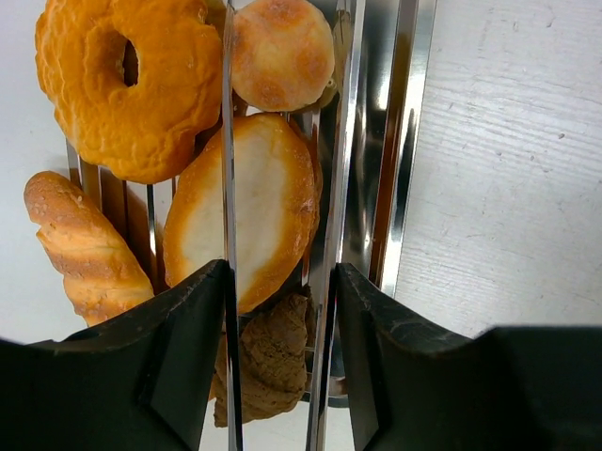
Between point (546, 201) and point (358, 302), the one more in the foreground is point (358, 302).
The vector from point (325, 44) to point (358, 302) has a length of 16 centimetres.
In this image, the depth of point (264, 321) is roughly 26 centimetres.
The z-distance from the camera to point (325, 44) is 20 centimetres.
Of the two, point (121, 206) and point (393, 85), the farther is point (121, 206).
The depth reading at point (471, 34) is 21 centimetres.
